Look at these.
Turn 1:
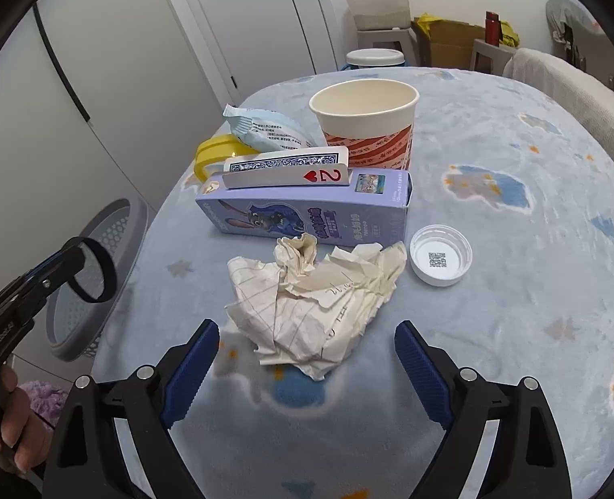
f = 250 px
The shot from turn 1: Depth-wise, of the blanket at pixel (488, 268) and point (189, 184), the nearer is the blanket at pixel (488, 268).
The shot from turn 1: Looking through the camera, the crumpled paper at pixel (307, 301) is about 112mm away.
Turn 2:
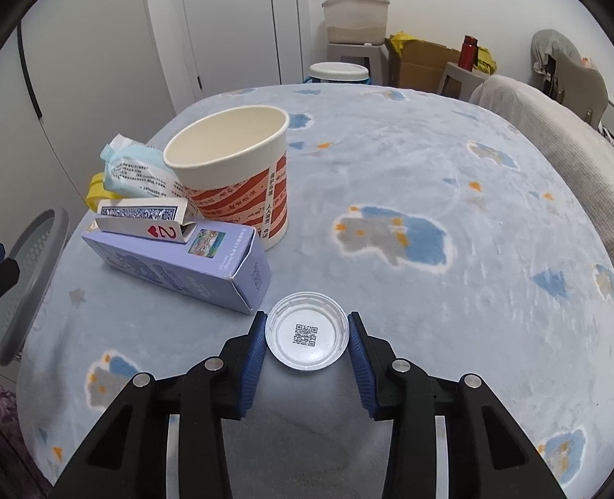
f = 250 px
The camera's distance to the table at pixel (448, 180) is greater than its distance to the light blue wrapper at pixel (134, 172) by 82mm.
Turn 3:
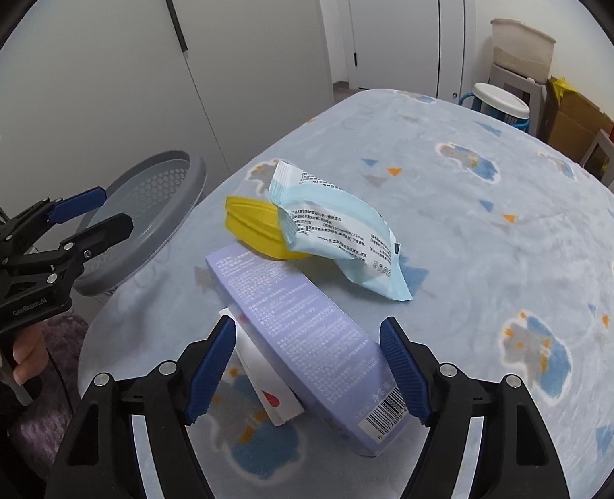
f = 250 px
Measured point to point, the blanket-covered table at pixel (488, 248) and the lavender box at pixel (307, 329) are 165mm apart.
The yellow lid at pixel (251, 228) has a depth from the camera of 152mm.
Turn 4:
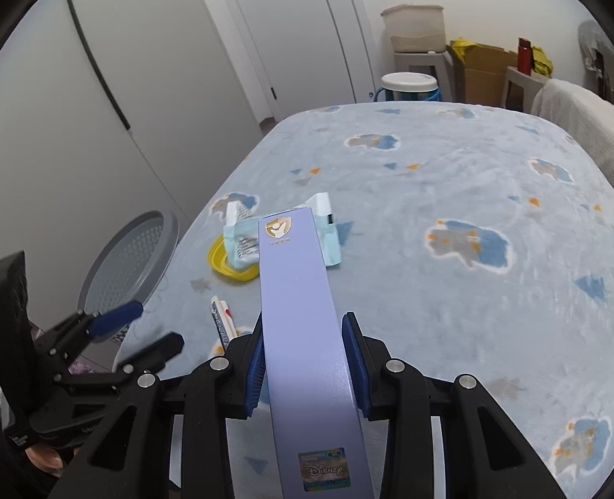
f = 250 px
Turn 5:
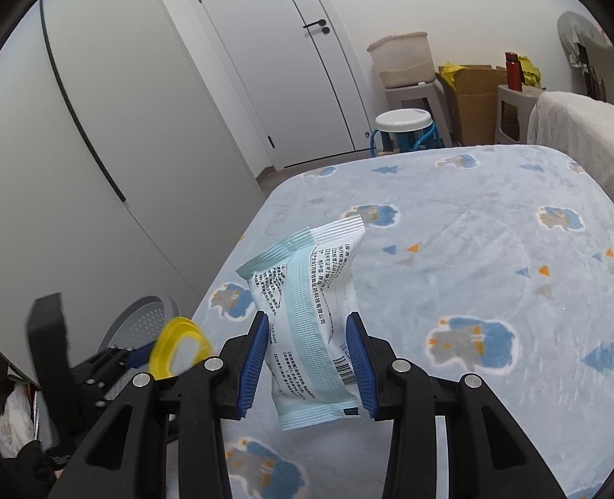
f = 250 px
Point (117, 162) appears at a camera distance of 471mm.
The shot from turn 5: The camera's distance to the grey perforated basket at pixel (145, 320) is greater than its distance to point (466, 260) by 197mm.
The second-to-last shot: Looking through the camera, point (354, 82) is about 1430mm away.
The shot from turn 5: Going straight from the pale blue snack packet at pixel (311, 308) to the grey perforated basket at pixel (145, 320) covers 479mm.
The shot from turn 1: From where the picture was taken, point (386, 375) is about 111mm away.
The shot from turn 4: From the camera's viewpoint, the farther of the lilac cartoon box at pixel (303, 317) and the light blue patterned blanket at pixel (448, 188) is the light blue patterned blanket.
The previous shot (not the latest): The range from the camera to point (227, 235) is 224mm.
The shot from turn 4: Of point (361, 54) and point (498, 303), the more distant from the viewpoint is point (361, 54).
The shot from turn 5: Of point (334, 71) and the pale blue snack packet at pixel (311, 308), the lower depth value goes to the pale blue snack packet at pixel (311, 308).
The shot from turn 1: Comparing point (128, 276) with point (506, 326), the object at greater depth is point (128, 276).
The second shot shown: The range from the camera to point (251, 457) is 87mm.
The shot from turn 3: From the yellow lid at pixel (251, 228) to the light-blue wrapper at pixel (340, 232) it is 56mm.
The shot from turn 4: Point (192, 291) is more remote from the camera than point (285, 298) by 143mm.
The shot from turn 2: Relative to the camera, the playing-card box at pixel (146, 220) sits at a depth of 113mm.
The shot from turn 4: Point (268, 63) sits 1454mm from the camera.
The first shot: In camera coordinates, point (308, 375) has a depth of 121mm.
